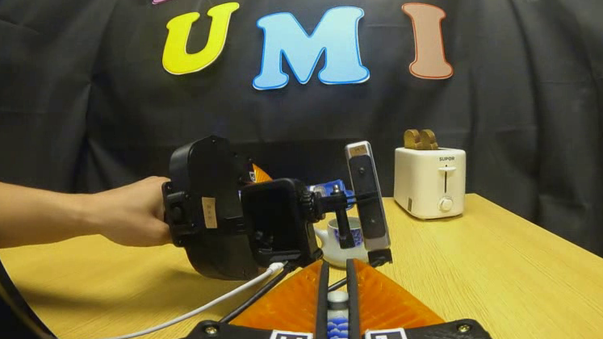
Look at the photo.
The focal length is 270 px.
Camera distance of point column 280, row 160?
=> 771 millimeters
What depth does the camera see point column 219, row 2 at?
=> 735 millimeters
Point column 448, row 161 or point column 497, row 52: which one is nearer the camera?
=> point column 448, row 161
